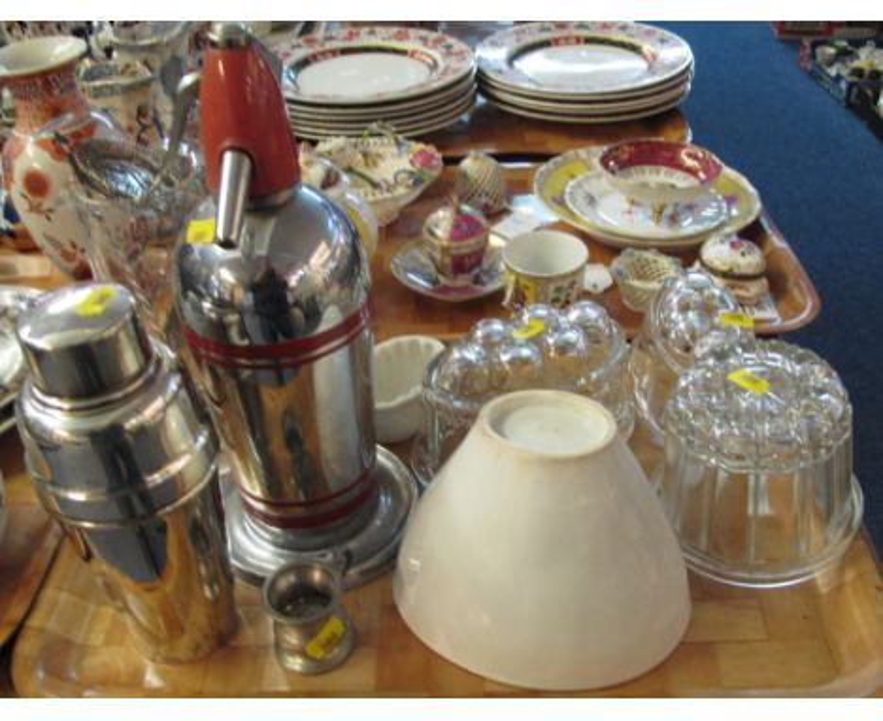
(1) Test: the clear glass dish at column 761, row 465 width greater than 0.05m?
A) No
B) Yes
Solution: B
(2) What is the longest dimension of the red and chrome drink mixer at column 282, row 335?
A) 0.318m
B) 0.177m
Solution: A
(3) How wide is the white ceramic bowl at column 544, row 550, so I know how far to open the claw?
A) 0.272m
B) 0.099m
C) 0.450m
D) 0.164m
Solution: D
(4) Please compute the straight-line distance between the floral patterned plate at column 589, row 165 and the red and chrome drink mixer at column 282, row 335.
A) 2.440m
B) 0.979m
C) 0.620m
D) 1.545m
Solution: C
